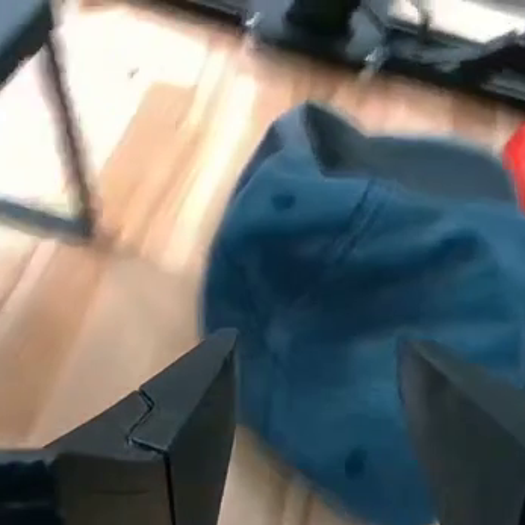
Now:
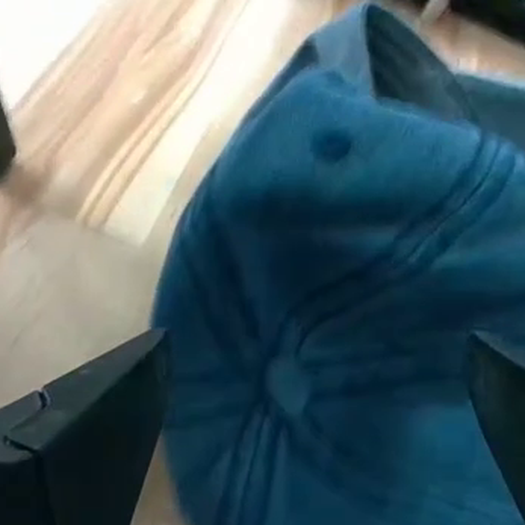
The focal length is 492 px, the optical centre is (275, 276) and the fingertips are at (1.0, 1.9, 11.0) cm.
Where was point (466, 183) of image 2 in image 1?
[361, 210]
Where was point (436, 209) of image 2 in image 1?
[346, 226]
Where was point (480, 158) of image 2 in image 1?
[367, 195]
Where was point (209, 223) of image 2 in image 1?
[222, 254]
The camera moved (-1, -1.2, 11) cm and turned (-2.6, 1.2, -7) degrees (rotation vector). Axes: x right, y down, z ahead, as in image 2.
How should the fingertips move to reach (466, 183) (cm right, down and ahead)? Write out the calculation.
Match in image 1: (361, 210)
Lens distortion: small
With the camera's turn undone = (361, 210) rotated by (2.6, -1.2, 7) degrees = (360, 198)
Disparity in x = 360 - 466 = -106 px
Pixels from centre = 360 - 275 = 85 px
Depth = (focal length × move right - pixels from centre × move ahead) / disparity = (492 × (-1) - 85 × 11) / (-106) = (-492 - 935) / (-106) = -1427 / (-106) = 13.5 cm
Right of the camera = (x - centre x) × depth / focal length = (466 - 275) × 13.5 / 492 = 5.2 cm
Down from the camera = (y - centre y) × depth / focal length = (183 - 276) × 13.5 / 492 = -2.6 cm
From the fingertips = (right, down, depth) - fingertips = (5.2, -2.6, 13.5) - (1.0, 1.9, 11.0) = (4.2, -4.5, 2.5) cm
Would the fingertips close on that exact spot? no
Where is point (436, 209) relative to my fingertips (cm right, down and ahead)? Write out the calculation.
Match in image 1: (346, 226)
Lens distortion: small
With the camera's turn undone = (346, 226) rotated by (2.6, -1.2, 7) degrees = (343, 212)
Disparity in x = 343 - 436 = -93 px
Pixels from centre = 343 - 275 = 68 px
Depth = (focal length × move right - pixels from centre × move ahead) / disparity = (492 × (-1) - 68 × 11) / (-93) = (-492 - 748) / (-93) = -1240 / (-93) = 13.3 cm
Right of the camera = (x - centre x) × depth / focal length = (436 - 275) × 13.3 / 492 = 4.4 cm
Down from the camera = (y - centre y) × depth / focal length = (209 - 276) × 13.3 / 492 = -1.8 cm
From the fingertips = (right, down, depth) - fingertips = (4.4, -1.8, 13.3) - (1.0, 1.9, 11.0) = (3.4, -3.7, 2.3) cm
Would the fingertips close on that exact spot? no
